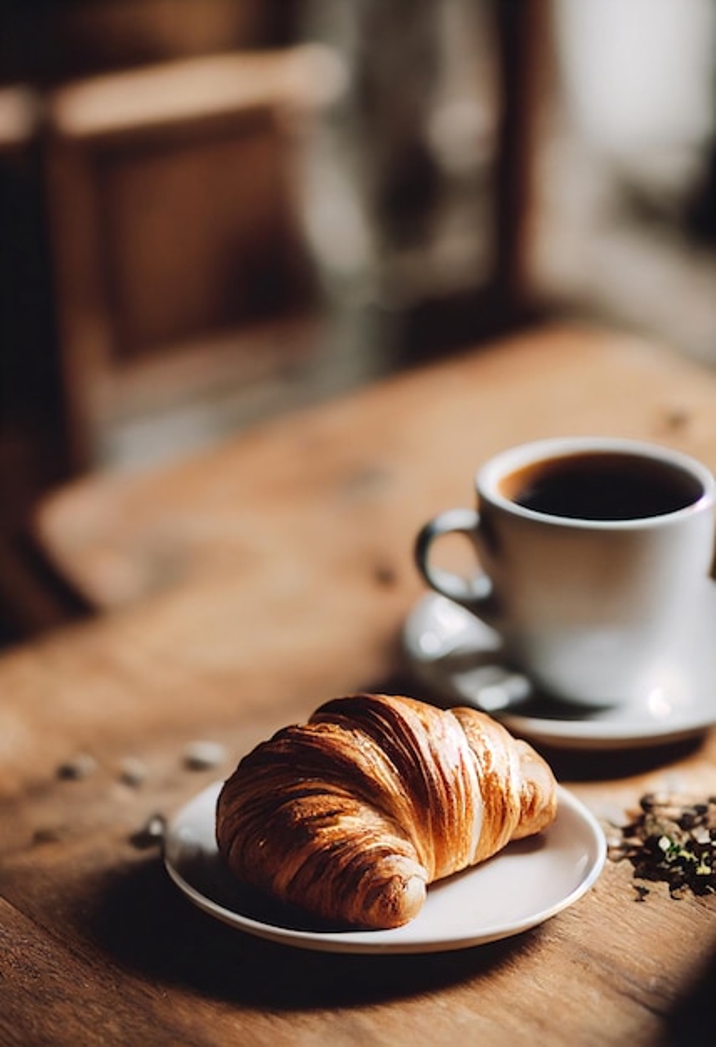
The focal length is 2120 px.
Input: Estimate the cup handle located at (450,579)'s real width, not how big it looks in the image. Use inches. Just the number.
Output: 1.1
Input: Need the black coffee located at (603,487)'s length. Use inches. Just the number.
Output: 3.2
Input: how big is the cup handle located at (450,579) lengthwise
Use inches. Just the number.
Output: 1.9
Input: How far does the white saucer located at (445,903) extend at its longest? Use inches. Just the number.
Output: 5.6
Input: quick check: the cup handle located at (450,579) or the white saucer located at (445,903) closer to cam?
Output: white saucer
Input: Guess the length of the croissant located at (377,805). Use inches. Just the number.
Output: 4.6
